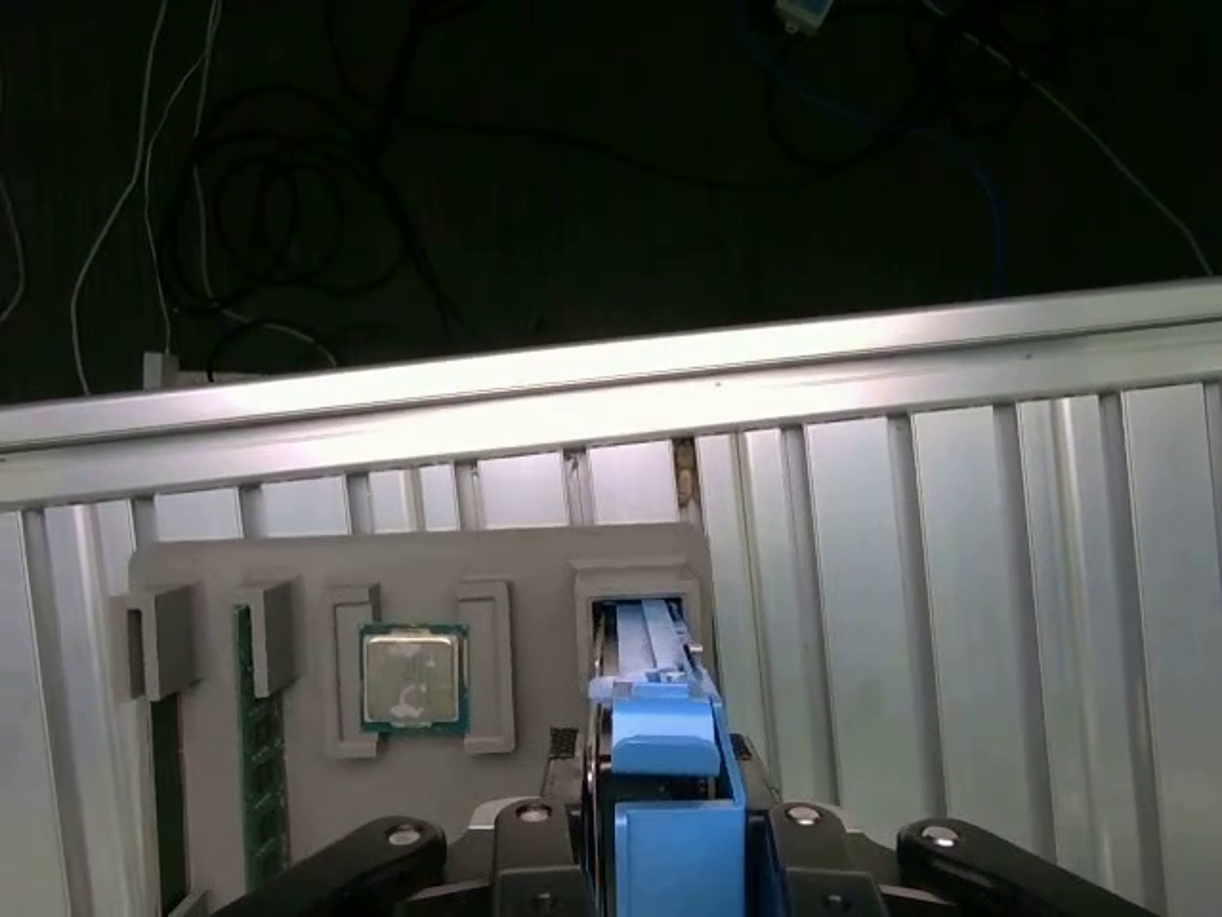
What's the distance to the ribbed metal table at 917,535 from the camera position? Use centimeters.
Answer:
roughly 28.1 centimeters
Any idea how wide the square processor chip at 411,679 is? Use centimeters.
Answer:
roughly 3.6 centimeters
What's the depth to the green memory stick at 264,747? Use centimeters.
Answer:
roughly 25.7 centimeters
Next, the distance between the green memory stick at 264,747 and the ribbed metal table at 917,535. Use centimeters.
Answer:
roughly 24.5 centimeters
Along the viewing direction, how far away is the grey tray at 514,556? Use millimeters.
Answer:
roughly 270 millimeters
